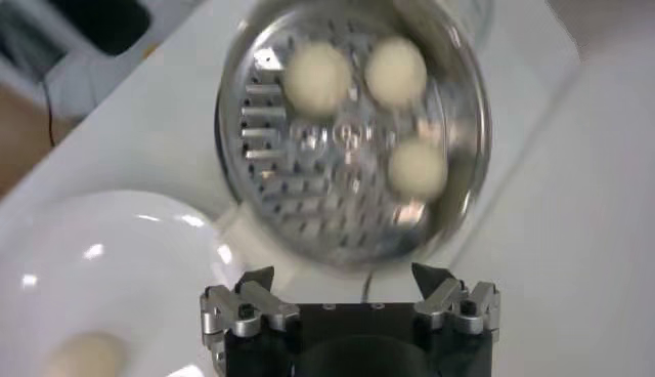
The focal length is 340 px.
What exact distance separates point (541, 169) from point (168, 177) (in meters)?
0.652

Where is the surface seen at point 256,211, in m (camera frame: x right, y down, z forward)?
(-0.067, 0.015, 0.308)

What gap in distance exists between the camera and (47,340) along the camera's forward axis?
417mm

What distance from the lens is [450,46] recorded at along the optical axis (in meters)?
0.374

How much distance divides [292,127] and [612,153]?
0.610 m

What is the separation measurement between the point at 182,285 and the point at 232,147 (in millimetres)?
236

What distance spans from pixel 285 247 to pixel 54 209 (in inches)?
12.31

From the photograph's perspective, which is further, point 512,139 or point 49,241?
point 512,139

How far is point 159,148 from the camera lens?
463mm

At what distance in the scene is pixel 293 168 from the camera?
37.7cm

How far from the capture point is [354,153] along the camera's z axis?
40.2 centimetres

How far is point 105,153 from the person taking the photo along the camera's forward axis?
1.448 ft

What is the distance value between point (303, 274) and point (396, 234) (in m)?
0.193

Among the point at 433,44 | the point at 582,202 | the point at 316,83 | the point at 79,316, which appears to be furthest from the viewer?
the point at 582,202

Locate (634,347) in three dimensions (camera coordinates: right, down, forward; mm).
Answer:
(666, 335, 734)

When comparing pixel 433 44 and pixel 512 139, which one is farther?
pixel 512 139

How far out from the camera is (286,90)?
14.46 inches

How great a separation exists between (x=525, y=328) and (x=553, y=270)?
0.129m

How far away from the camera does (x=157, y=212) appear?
44.6cm

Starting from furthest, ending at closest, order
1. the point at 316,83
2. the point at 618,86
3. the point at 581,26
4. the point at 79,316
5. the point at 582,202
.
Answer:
the point at 581,26
the point at 582,202
the point at 618,86
the point at 79,316
the point at 316,83

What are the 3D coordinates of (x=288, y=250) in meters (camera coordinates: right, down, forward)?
(-0.039, 0.052, 0.314)

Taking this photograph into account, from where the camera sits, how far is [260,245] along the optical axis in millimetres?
310

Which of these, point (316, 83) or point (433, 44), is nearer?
point (316, 83)
